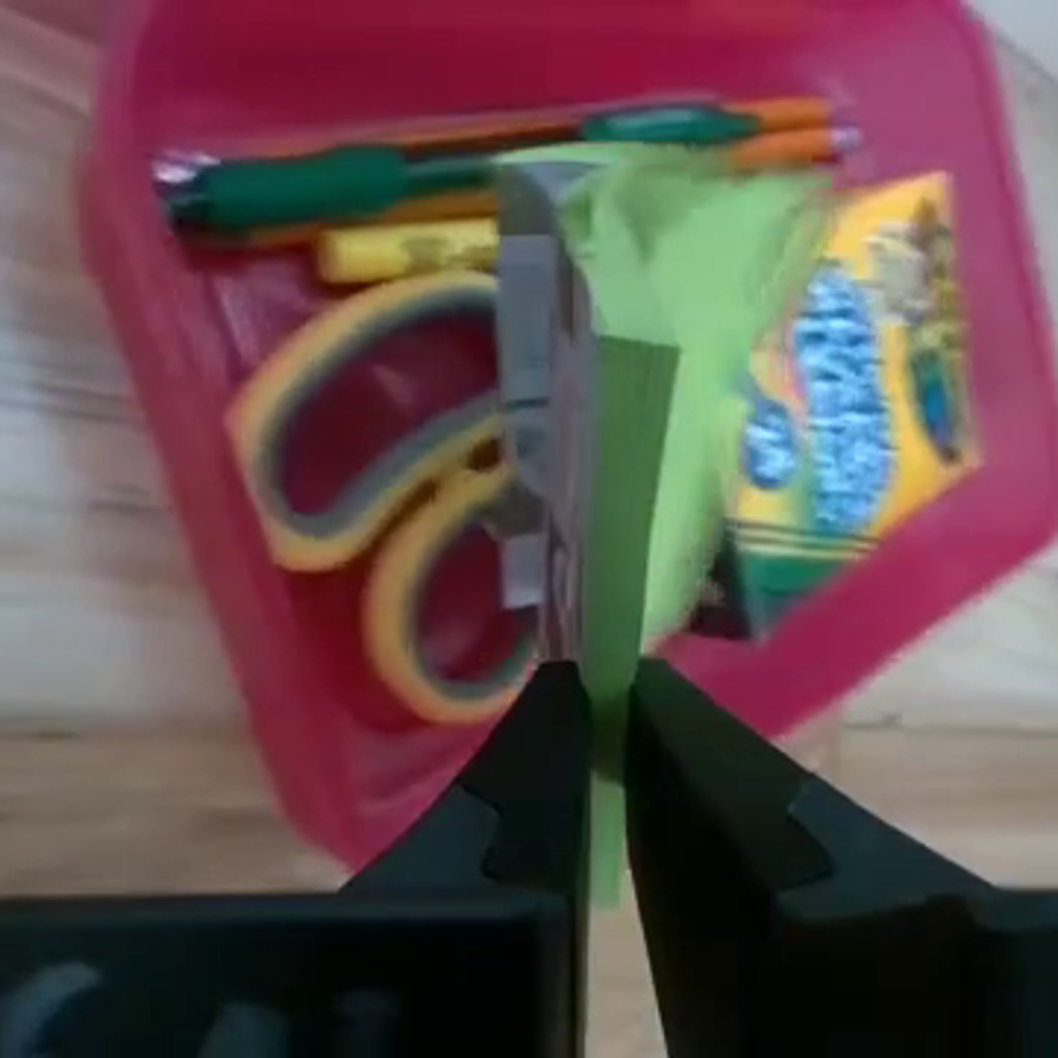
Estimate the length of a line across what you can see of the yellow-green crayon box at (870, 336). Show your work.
Real size ≈ 8.6 cm
Edges: (829, 578), (897, 184)
Size in pixels = √((897 − 829)² + (578 − 184)²) = 400 px
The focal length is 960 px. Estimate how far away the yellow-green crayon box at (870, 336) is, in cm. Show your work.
Depth = focal length × real size / size in pixels = 960 × 8.6 / 400 = 20.6 cm
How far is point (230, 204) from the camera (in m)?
0.146
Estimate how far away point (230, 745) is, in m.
0.159
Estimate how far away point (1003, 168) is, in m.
0.239
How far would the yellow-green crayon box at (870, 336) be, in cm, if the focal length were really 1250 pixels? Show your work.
Depth = focal length × real size / size in pixels = 1250 × 8.6 / 400 = 26.9 cm
